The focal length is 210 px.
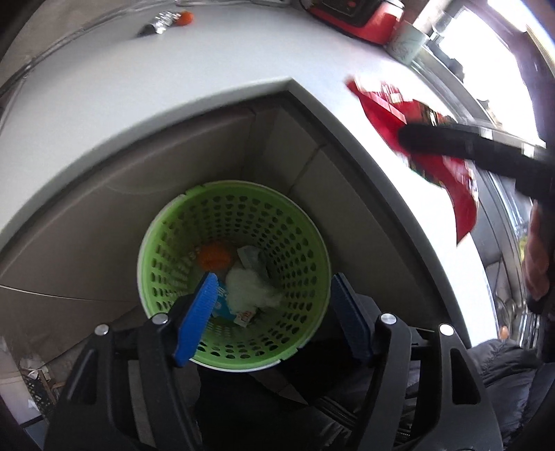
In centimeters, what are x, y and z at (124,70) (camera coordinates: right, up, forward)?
(-17.7, 18.4, 15.4)

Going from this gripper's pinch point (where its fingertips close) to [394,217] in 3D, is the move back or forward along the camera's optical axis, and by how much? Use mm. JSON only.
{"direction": "forward", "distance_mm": 66}

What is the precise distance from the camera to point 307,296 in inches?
12.87

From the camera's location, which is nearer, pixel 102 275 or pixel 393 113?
pixel 393 113

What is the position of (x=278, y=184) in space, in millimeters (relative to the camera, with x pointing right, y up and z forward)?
(9, 71, 362)

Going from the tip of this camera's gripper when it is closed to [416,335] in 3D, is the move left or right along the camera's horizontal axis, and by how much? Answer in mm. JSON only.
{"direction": "right", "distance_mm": 58}

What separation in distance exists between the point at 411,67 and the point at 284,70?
56.7 centimetres

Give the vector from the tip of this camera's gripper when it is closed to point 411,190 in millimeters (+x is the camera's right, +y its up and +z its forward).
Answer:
(138, 70, 50)

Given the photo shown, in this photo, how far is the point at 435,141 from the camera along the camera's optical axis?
7.7cm

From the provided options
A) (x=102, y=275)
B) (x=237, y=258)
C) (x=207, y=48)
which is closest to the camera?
(x=207, y=48)

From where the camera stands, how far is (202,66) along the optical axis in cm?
17.7

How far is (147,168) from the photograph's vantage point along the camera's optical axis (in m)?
0.200

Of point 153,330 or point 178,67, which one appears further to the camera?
point 178,67

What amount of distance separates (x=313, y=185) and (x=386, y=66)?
14.43 inches

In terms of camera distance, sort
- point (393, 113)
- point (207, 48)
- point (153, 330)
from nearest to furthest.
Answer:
point (153, 330) < point (393, 113) < point (207, 48)

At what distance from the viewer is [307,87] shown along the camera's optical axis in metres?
0.198

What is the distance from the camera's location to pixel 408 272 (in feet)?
0.684

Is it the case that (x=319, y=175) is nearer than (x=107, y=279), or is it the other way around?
(x=319, y=175)

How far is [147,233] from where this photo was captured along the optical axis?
0.252 meters

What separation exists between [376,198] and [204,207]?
0.826 ft

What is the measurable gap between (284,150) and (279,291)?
285mm

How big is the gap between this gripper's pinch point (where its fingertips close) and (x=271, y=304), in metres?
0.325

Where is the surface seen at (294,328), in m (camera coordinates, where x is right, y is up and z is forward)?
(0.032, -0.154, 0.295)

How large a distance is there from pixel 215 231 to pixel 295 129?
0.891ft

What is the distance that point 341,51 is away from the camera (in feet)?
0.941

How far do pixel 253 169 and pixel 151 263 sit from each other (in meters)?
0.231

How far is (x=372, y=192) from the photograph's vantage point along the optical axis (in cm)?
20.7
